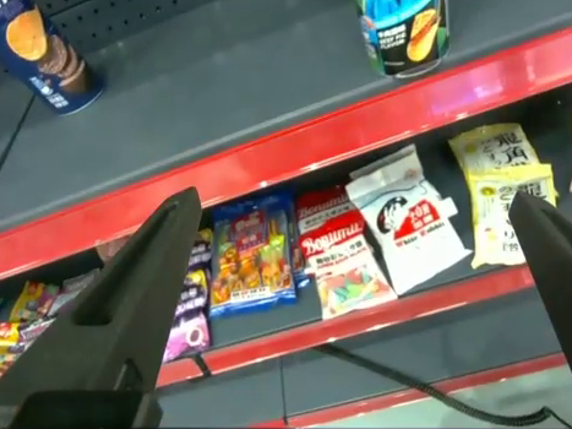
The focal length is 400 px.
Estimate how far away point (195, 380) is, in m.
1.086
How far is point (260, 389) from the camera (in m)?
1.032
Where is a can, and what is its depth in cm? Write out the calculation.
Pixel: (16, 32)
Edge pixels: (1, 62), (45, 16)
Apparent size = √((45 - 1)² + (62 - 16)²) = 64 px
True size ≈ 6.3 cm
Distance = focal length · true size / apparent size = 400 · 6.3 / 64 = 39.4 cm
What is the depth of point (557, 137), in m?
0.726
